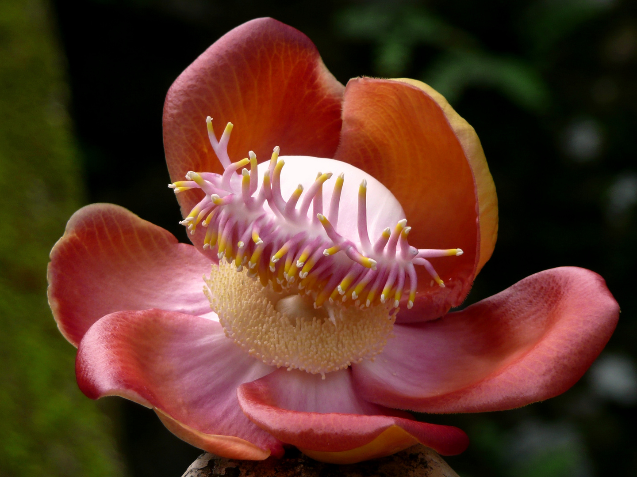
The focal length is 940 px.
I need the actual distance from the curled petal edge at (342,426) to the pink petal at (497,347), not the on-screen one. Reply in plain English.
That's roughly 37 mm.
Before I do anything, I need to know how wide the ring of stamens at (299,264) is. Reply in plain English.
35 mm
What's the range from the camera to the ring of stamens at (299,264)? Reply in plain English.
125 mm or so.
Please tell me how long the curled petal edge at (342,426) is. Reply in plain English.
around 29 mm
